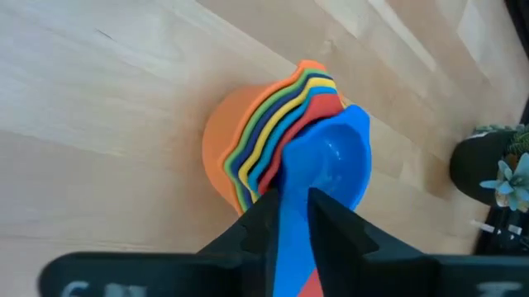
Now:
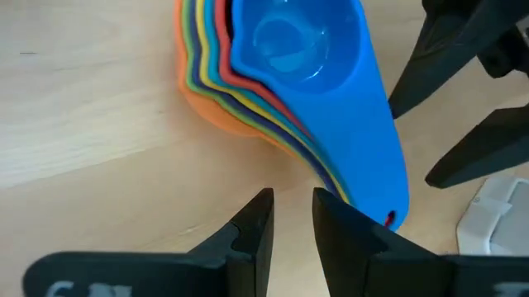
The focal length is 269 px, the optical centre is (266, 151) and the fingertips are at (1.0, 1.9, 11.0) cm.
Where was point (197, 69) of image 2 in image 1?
[240, 164]
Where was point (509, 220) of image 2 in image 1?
out of view
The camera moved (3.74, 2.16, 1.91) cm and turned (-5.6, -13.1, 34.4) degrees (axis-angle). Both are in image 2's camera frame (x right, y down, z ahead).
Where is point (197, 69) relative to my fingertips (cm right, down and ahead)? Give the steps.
Match in image 1: (240, 164)
Lens distortion: small
With the camera's turn undone = (240, 164) rotated by (5.6, 13.1, -34.4) degrees = (302, 134)
Parallax in x = 302 - 197 = 105 px
Pixels from centre = 302 - 266 = 36 px
Depth = (focal length * move right - pixels from centre * move ahead) / parallax = (269 * 3.74 - 36 * 1.91) / 105 = (1006.06 - 68.76) / 105 = 937.3 / 105 = 8.9 cm
Right of the camera = (x - centre x) * depth / focal length = (197 - 266) * 8.9 / 269 = -2.3 cm
Down from the camera = (y - centre y) * depth / focal length = (69 - 151) * 8.9 / 269 = -2.7 cm
From the fingertips = (right, down, depth) - fingertips = (-2.3, -2.7, 8.9) - (1.0, 1.9, 11.0) = (-3.3, -4.6, -2.1) cm
Between the fingers? no
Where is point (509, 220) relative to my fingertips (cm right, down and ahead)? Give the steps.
Match in image 1: out of view, so can't triangulate
Depth ≈ 21.8 cm
Right of the camera ≈ 20.0 cm
Down from the camera ≈ 5.7 cm
From the fingertips = (right, down, depth) - fingertips = (20.0, 5.7, 21.8) - (1.0, 1.9, 11.0) = (19.0, 3.8, 10.8) cm
Between the fingers? no
